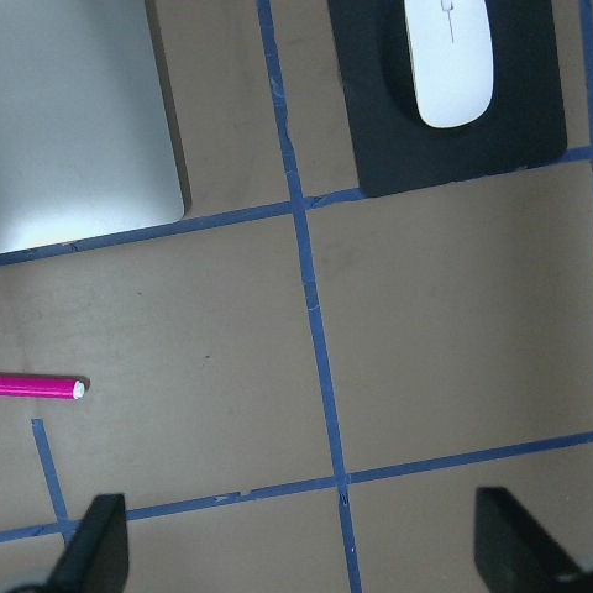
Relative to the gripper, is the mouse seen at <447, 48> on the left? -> No.
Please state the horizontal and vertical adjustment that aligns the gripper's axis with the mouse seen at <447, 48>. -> Go 5 in to the right and 8 in up.
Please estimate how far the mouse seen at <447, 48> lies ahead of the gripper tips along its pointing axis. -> The mouse seen at <447, 48> is 11 in ahead.
